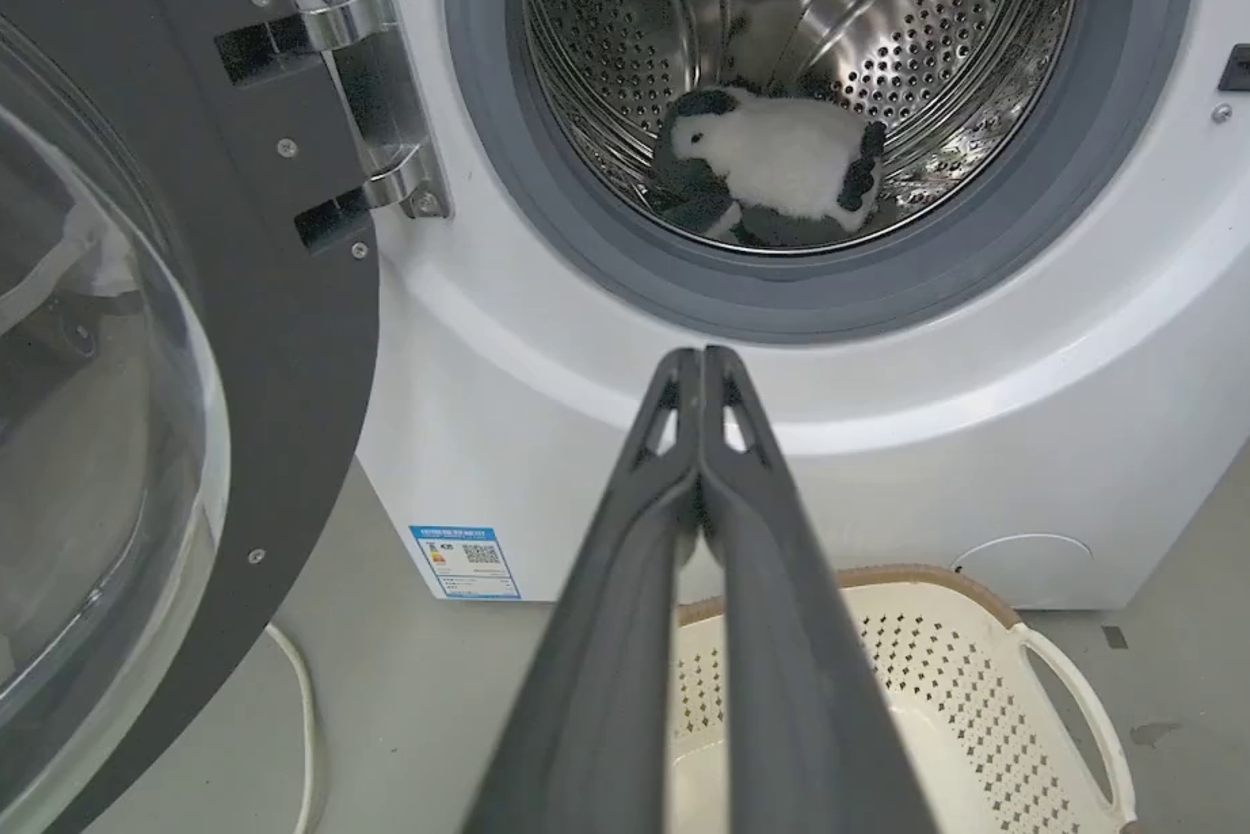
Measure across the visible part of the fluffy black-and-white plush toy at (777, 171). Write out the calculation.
Actual span ~ 21.6 cm
Edge pixels: (655, 152), (878, 188)
Span in pixels = sqrt((878 - 655)**2 + (188 - 152)**2) = 226 px
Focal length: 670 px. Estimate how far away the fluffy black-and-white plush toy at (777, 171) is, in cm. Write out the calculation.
Distance = focal length * actual span / span in pixels = 670 * 21.6 / 226 = 64.0 cm
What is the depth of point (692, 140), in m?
0.632
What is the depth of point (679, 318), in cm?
42.3
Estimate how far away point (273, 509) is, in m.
0.329
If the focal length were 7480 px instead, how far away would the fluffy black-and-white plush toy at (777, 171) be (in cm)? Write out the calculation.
Distance = focal length * actual span / span in pixels = 7480 * 21.6 / 226 = 714.9 cm
